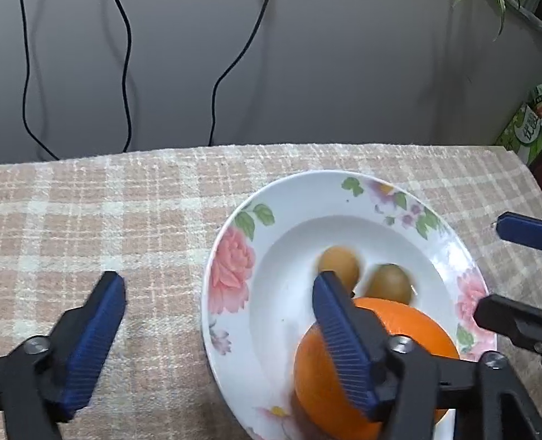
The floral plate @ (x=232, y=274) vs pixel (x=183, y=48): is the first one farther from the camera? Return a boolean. False
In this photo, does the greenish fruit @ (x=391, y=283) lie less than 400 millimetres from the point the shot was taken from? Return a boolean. True
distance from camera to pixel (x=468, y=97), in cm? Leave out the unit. 57.5
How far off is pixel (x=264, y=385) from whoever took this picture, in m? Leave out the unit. 0.138
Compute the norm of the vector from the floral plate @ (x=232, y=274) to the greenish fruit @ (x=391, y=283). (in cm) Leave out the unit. 8.8
